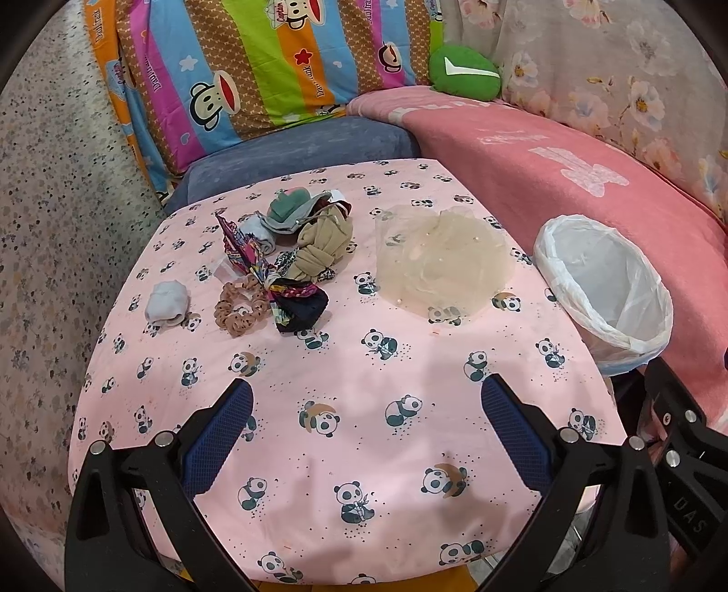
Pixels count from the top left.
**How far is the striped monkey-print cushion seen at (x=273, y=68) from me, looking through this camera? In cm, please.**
71.0 centimetres

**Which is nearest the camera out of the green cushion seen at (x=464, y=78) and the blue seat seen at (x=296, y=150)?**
the blue seat

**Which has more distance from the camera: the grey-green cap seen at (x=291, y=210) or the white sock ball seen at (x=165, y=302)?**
the grey-green cap

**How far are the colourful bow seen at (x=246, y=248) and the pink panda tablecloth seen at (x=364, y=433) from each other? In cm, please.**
23.6 centimetres

